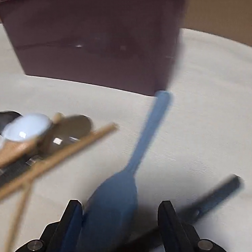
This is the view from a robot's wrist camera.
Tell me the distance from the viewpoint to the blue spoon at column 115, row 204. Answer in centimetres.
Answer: About 12.1 centimetres from the camera.
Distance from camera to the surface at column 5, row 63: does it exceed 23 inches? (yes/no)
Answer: No
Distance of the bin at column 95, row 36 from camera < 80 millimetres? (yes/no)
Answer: No
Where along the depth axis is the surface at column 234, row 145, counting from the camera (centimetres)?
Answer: About 15.8 centimetres.
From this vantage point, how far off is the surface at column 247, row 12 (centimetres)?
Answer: Roughly 23.5 centimetres.
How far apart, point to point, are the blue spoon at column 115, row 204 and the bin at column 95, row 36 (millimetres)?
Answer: That's roughly 131 millimetres.
